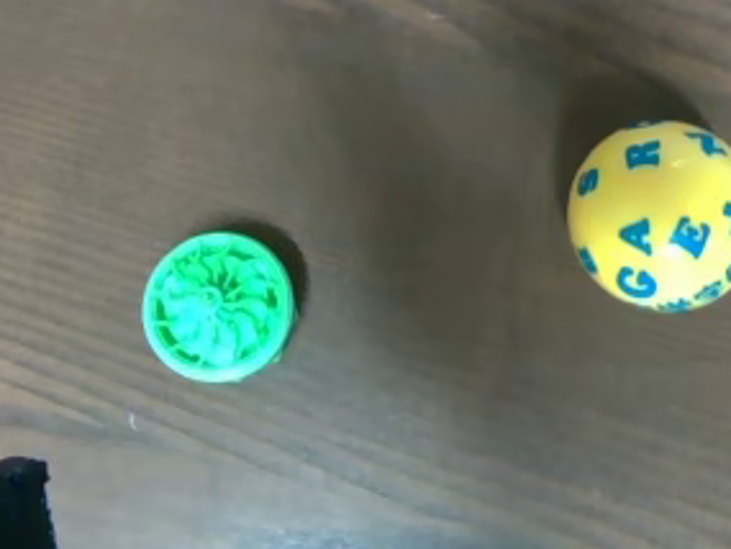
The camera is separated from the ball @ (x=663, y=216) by 25.4 centimeters.
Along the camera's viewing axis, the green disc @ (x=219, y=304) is 29.5 centimeters out.
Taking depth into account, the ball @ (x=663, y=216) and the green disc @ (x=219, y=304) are 15.2 centimeters apart.
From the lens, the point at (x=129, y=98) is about 33.7 centimeters away.
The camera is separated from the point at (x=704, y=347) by 30.7 centimeters.
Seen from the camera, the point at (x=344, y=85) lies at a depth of 33.3 centimeters.
